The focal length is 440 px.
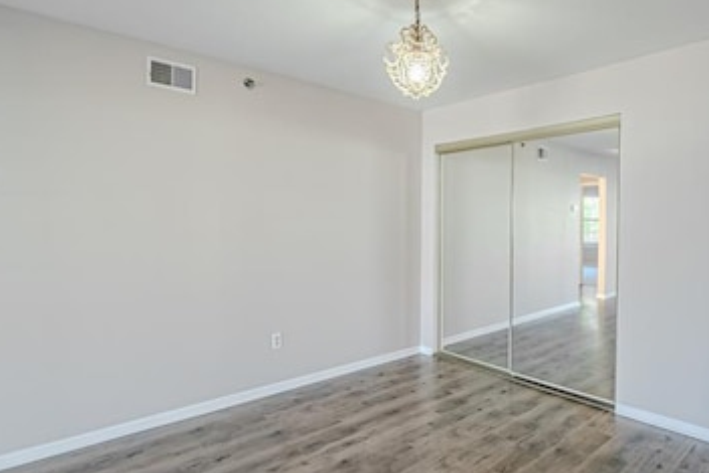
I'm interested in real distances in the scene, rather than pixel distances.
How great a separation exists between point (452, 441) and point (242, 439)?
1.36 metres

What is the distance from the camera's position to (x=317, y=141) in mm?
4005

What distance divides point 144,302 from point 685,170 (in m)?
3.77

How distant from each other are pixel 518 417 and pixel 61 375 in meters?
2.99

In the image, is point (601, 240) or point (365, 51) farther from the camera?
point (601, 240)

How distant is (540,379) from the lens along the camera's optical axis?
3732 mm

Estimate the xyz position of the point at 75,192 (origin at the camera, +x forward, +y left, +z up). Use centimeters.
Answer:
(305, 165, 28)

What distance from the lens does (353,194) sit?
13.9 ft

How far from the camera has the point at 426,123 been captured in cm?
473

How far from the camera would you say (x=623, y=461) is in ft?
8.00

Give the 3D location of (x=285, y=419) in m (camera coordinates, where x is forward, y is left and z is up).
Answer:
(3.33, 0.44, -1.31)

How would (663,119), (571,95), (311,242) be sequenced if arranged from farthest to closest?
(311,242), (571,95), (663,119)

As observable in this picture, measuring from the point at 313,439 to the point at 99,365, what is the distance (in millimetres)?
1438

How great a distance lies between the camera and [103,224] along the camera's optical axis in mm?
3141

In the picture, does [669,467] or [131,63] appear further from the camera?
[131,63]

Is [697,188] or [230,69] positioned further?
[230,69]

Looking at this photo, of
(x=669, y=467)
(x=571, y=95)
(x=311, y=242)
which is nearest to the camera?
(x=669, y=467)

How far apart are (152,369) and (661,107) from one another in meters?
3.96

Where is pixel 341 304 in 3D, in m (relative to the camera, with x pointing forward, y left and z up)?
(4.22, 0.06, -0.63)

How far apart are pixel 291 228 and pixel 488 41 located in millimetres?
2145

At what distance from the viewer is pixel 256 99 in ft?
12.0

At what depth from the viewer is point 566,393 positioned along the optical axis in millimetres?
3455

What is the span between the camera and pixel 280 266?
3851mm
